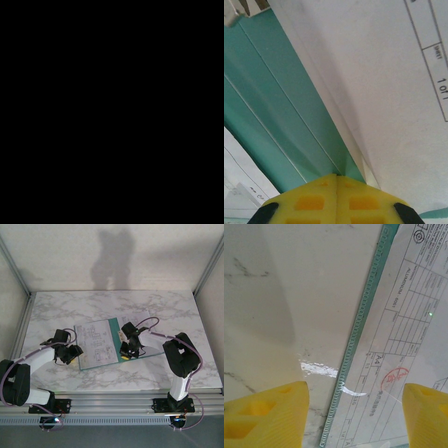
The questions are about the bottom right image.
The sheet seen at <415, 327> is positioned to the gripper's right.
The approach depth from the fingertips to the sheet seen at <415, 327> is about 3.7 centimetres.
